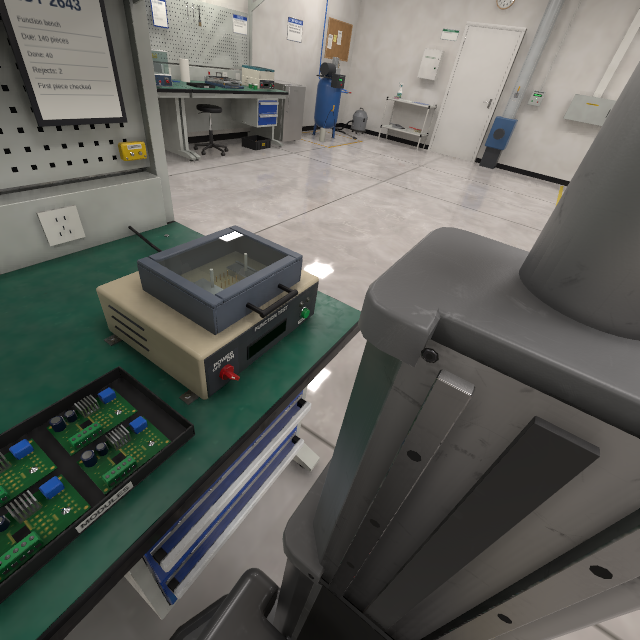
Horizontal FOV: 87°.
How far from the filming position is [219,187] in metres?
3.668

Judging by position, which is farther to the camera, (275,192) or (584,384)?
(275,192)

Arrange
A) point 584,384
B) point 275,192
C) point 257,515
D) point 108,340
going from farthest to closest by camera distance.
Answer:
point 275,192 → point 257,515 → point 108,340 → point 584,384

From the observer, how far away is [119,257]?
35.43 inches

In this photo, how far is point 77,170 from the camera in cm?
84.6

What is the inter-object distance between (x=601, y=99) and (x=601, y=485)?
7851 mm

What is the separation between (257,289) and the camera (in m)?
0.597

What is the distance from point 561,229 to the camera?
0.367 ft

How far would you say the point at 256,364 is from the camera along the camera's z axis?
0.667 metres

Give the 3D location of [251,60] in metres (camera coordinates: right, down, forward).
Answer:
(-1.054, -3.991, 5.140)

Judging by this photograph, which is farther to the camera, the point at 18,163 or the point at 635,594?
the point at 18,163

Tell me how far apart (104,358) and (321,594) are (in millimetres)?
571

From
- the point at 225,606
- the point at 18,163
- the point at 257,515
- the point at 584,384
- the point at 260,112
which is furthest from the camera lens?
the point at 260,112

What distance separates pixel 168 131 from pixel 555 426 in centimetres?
519.3

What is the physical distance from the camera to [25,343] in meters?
0.629

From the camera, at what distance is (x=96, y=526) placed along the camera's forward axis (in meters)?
0.418

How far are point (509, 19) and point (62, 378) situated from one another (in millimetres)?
8158

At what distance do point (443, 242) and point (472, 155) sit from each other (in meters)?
8.011

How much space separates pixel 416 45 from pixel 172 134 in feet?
17.556

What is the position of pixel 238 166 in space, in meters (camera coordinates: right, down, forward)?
(-1.068, -2.011, 4.379)

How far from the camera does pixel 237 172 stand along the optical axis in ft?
13.693

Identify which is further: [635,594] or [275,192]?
[275,192]

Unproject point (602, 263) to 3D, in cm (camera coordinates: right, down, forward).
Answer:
(8.6, -1.7, 10.1)
